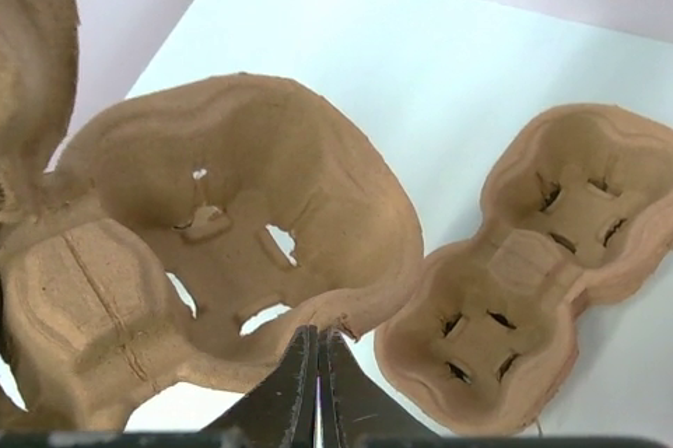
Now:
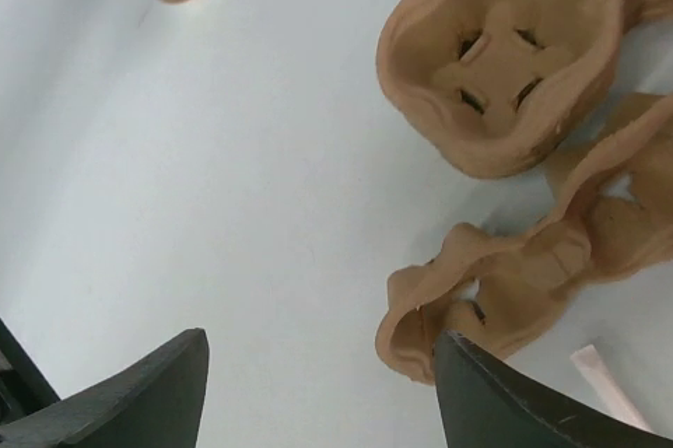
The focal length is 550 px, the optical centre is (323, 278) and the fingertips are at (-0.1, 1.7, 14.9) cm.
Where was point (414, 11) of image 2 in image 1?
[403, 307]
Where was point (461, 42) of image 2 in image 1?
[444, 324]
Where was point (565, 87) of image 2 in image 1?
[537, 376]
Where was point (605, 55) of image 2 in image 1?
[565, 349]
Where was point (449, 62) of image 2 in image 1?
[437, 338]
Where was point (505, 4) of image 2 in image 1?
[478, 294]
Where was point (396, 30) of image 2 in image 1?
[390, 323]
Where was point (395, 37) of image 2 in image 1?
[388, 329]
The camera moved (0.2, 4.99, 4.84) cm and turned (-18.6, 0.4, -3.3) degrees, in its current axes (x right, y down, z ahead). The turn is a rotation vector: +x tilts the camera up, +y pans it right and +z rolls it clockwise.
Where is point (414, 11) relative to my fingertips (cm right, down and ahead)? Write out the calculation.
In image 1: (403, 307)
Lens distortion: small
Without the rotation = (403, 307) rotated by (18.6, -0.4, 3.3) degrees = (405, 130)
Shift in y = 130 - 11 = 119 px
Pixels from centre = 130 - 278 = -148 px
Depth = (focal length * move down - pixels from centre * move ahead) / shift = (550 * 4.99 - (-148) * 4.84) / 119 = (2744.5 - (-716.32)) / 119 = 3460.82 / 119 = 29.1 cm
Right of the camera = (x - centre x) * depth / focal length = (414 - 323) * 29.1 / 550 = 4.8 cm
Down from the camera = (y - centre y) * depth / focal length = (11 - 278) * 29.1 / 550 = -14.1 cm
From the fingertips = (right, down, depth) - fingertips = (4.8, -14.1, 29.1) - (-0.1, 1.7, 14.9) = (4.9, -15.8, 14.2) cm
If I closed now, would that point be between the fingertips? no
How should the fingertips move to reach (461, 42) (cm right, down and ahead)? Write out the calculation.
In image 1: (444, 324)
Lens distortion: small
Without the rotation = (444, 324) rotated by (18.6, -0.4, 3.3) degrees = (445, 150)
Shift in y = 150 - 42 = 108 px
Pixels from centre = 150 - 278 = -128 px
Depth = (focal length * move down - pixels from centre * move ahead) / shift = (550 * 4.99 - (-128) * 4.84) / 108 = (2744.5 - (-619.52)) / 108 = 3364.02 / 108 = 31.1 cm
Right of the camera = (x - centre x) * depth / focal length = (461 - 323) * 31.1 / 550 = 7.8 cm
Down from the camera = (y - centre y) * depth / focal length = (42 - 278) * 31.1 / 550 = -13.3 cm
From the fingertips = (right, down, depth) - fingertips = (7.8, -13.3, 31.1) - (-0.1, 1.7, 14.9) = (7.9, -15.0, 16.2) cm
If I closed now, would that point be between the fingertips? no
